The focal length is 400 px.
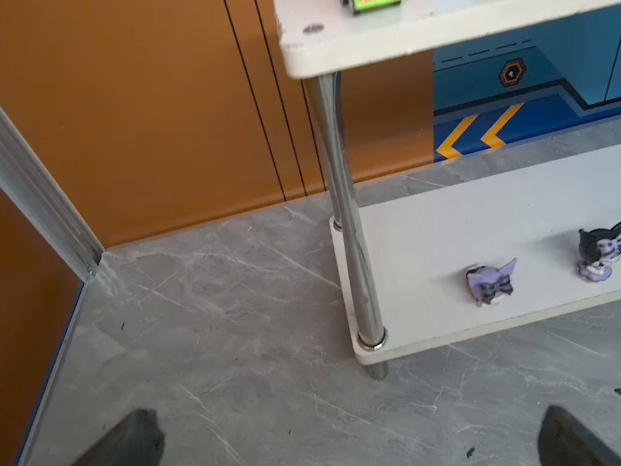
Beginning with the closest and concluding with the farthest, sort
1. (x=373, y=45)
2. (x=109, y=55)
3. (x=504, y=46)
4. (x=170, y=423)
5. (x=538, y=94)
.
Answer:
(x=373, y=45)
(x=170, y=423)
(x=109, y=55)
(x=504, y=46)
(x=538, y=94)

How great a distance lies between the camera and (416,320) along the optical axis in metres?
0.400

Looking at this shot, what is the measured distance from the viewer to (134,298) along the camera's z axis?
0.602 m

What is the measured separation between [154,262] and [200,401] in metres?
0.248

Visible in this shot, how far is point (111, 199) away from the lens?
66.7cm

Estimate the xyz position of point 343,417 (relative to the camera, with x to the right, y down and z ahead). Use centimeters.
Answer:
(3.6, 17.7, 42.1)

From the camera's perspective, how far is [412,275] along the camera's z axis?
43.7 centimetres

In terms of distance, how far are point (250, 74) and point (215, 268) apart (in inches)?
10.52

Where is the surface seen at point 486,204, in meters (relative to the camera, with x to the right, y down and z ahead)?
(0.224, -0.034, 0.480)

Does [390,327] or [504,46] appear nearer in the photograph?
[390,327]

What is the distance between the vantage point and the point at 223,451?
1.409 ft

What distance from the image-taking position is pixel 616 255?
0.343 m

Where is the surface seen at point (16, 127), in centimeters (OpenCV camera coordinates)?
(-39.9, -13.7, 57.6)

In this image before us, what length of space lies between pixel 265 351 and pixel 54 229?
1.291 ft

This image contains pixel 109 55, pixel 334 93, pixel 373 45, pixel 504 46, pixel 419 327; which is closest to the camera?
pixel 373 45

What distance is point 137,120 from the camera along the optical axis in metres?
0.586

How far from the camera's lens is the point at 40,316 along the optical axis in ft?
1.951

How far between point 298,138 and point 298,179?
75 mm

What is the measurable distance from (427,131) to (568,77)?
252 millimetres

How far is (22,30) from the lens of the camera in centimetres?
49.8

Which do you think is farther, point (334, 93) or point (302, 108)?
point (302, 108)

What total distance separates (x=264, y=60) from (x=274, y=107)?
0.068m

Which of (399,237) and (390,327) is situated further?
(399,237)
